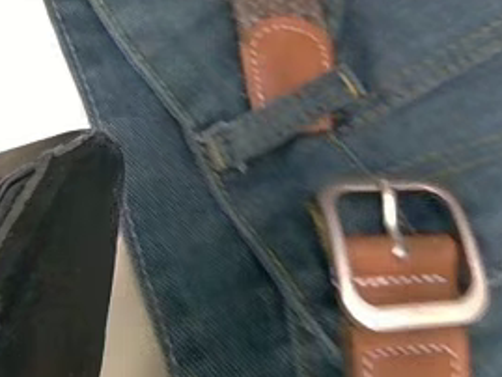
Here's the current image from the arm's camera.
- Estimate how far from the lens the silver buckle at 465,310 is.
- around 182 mm
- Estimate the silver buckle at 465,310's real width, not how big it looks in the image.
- around 39 mm
